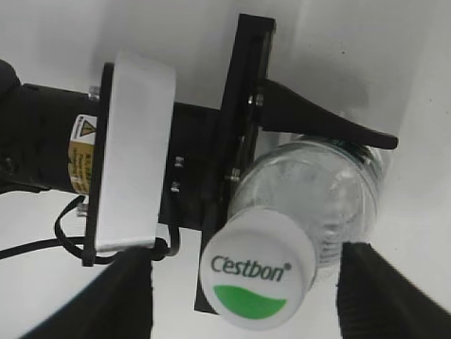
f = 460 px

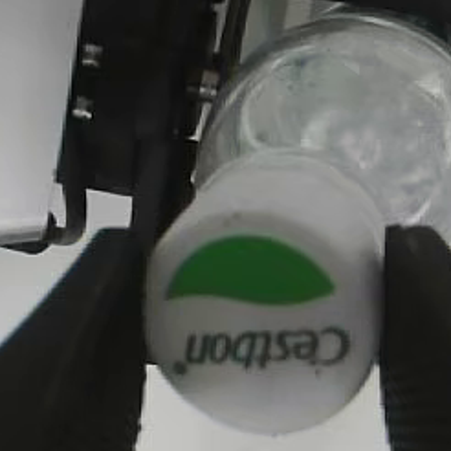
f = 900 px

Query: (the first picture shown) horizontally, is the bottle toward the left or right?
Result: right
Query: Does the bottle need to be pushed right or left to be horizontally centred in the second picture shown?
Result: left
